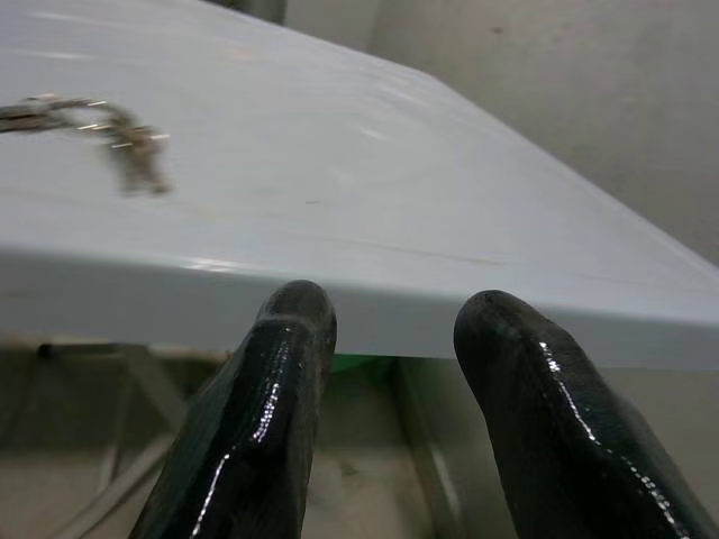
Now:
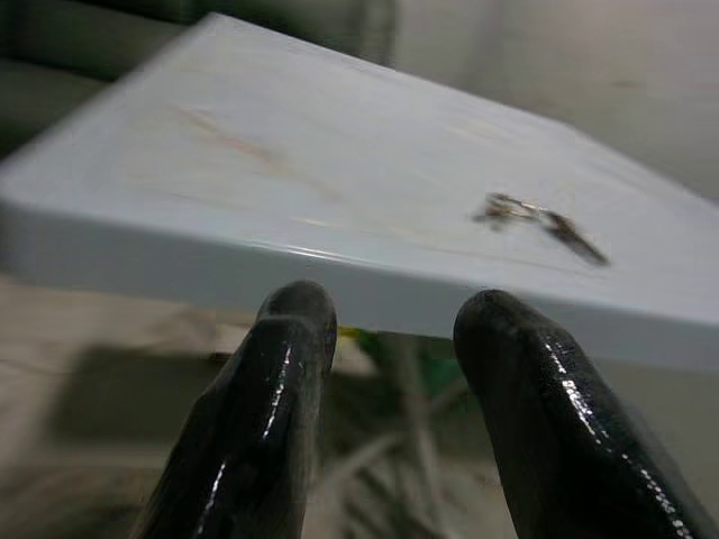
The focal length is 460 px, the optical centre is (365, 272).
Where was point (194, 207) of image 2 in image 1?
out of view
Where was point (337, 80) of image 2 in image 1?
out of view
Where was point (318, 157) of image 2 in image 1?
out of view
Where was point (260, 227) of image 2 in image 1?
out of view
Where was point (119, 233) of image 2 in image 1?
out of view
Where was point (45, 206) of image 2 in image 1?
out of view
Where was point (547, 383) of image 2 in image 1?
on the gripper
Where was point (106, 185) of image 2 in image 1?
out of view
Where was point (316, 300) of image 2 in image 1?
on the gripper
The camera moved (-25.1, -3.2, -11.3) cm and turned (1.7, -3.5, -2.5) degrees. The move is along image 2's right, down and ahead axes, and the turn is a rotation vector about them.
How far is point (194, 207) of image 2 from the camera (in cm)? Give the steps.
In image 1: out of view, so can't triangulate
Depth by eye ≈ 23.2 cm
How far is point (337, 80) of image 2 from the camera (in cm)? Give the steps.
In image 1: out of view, so can't triangulate
Depth by eye ≈ 63.7 cm
